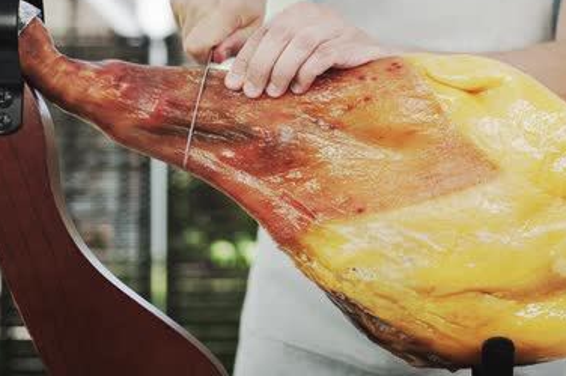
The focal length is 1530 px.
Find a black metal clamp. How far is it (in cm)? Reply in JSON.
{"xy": [3, 42], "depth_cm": 135.2}
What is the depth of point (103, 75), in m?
1.42
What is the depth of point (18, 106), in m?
1.36
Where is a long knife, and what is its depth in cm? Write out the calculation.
Location: (197, 106)
Edges: (182, 167), (213, 47)
Span in the image = sqrt((213 - 182)**2 + (167 - 47)**2) = 124 px
Actual span ~ 11.6 cm
Depth = focal length * actual span / span in the image = 1530 * 11.6 / 124 = 143.1 cm
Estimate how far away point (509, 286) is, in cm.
137.0
